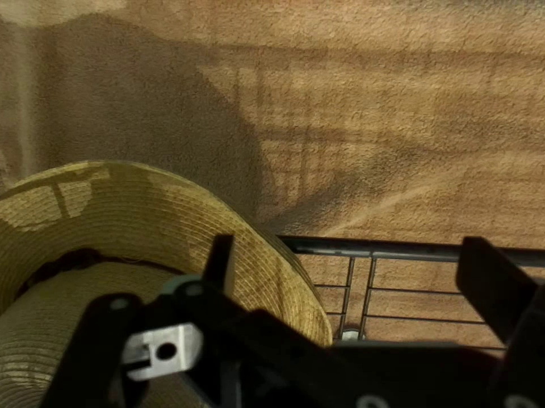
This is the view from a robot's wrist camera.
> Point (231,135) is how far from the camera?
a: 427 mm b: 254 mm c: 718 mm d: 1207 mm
a: 427 mm
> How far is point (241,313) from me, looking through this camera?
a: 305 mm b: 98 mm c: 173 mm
b: 98 mm
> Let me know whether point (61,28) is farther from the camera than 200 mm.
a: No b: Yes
b: Yes
